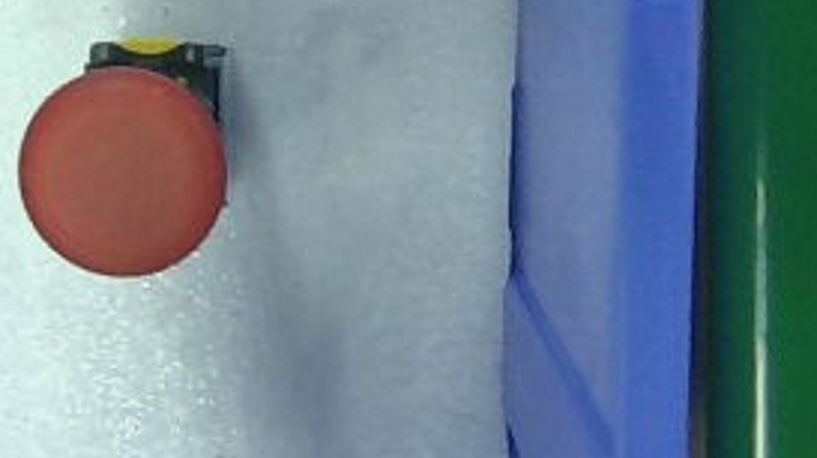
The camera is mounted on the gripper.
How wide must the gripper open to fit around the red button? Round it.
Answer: 4 cm
